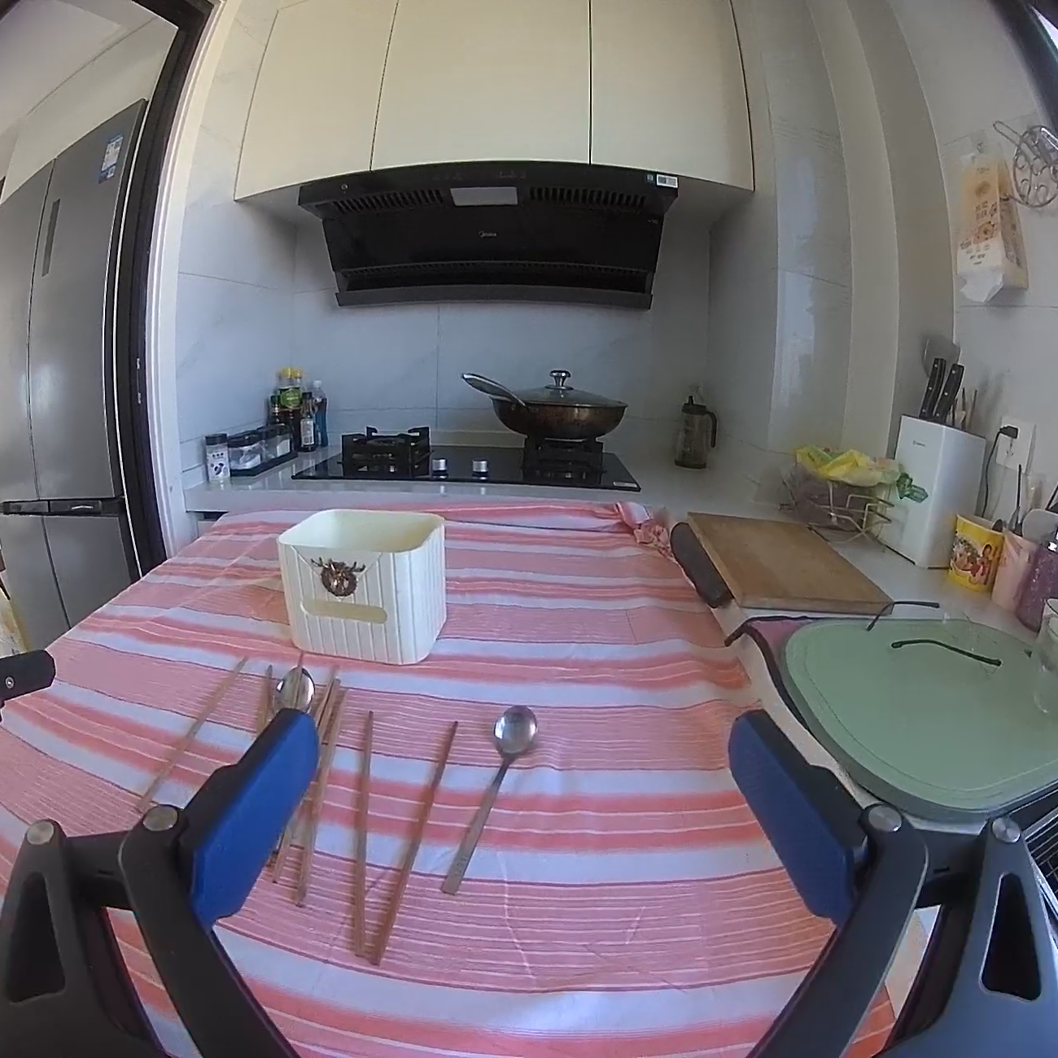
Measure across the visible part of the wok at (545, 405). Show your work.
Actual size ≈ 29.4 cm
Opposite edges: (493, 405), (626, 405)
Size in pixels = 626 - 493 = 133 px
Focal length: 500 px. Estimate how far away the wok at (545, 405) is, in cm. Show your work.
Depth = focal length × actual size / size in pixels = 500 × 29.4 / 133 = 110.5 cm
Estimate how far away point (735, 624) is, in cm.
51.4
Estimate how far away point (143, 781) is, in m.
0.291
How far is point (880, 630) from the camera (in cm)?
41.6
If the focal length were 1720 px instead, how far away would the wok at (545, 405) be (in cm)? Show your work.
Depth = focal length × actual size / size in pixels = 1720 × 29.4 / 133 = 380.2 cm
